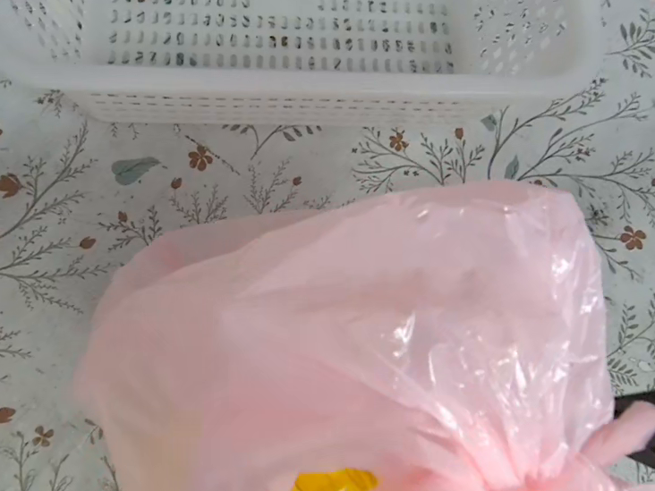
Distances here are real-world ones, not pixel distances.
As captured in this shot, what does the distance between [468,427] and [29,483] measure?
1.060 ft

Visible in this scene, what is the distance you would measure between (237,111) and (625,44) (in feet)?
1.03

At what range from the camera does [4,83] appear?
41.3 centimetres

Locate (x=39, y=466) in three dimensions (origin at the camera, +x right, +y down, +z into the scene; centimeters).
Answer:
(-17.1, 12.3, 34.1)

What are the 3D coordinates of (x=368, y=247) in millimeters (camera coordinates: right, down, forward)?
(8, 1, 121)

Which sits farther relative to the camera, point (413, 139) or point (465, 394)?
point (413, 139)

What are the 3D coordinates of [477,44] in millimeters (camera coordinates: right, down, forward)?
(107, -136, 452)

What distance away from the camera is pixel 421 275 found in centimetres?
11.9

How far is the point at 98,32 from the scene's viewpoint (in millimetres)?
426

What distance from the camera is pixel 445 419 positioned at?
0.10 metres

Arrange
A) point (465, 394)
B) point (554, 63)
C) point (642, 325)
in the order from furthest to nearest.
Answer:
point (642, 325) → point (554, 63) → point (465, 394)

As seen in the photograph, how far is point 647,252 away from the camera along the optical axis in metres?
0.44

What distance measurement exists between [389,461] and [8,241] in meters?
0.36

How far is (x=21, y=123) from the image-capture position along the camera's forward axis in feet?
1.33

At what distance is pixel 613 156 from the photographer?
1.499ft

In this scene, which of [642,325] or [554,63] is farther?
[642,325]

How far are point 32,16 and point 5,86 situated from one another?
8.7 cm

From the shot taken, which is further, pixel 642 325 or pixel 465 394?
pixel 642 325

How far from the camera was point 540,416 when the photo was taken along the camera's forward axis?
0.11 metres

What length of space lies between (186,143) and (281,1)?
0.419 feet

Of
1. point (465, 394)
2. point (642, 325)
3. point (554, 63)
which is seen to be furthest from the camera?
point (642, 325)

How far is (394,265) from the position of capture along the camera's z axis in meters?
0.12

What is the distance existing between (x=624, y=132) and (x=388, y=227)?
1.332 ft
